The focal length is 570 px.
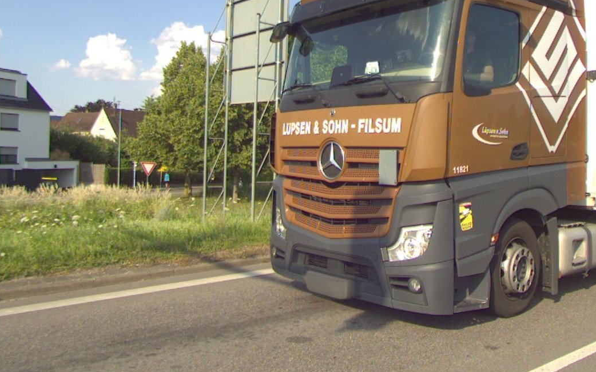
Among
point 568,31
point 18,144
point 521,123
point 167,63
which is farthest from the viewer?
point 18,144

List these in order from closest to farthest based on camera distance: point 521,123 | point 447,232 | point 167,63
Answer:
point 447,232 → point 521,123 → point 167,63

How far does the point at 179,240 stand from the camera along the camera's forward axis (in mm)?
8392

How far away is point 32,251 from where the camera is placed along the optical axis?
702cm

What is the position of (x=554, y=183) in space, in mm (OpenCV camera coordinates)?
(2575, -29, 5650)

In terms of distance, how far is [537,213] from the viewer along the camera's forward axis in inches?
233

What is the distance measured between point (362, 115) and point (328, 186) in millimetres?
1065

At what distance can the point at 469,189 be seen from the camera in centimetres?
482

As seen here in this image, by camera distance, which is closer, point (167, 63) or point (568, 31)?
point (568, 31)

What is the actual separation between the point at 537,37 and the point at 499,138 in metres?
1.17

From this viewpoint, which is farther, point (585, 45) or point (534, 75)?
point (585, 45)

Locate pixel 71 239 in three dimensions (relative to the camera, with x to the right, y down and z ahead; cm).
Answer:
(-292, 66, 742)

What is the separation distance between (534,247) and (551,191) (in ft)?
1.87

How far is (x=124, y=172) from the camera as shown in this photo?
60392mm

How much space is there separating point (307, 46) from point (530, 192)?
281cm

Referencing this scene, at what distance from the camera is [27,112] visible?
175ft

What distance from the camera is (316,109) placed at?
565cm

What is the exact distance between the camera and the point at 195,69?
34641 millimetres

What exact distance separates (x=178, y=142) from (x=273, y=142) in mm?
23641

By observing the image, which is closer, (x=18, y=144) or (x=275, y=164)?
(x=275, y=164)

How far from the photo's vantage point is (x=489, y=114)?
4945 mm

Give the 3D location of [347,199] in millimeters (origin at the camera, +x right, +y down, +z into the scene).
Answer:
(465, 115, 5321)

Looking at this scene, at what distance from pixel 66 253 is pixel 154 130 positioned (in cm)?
2616
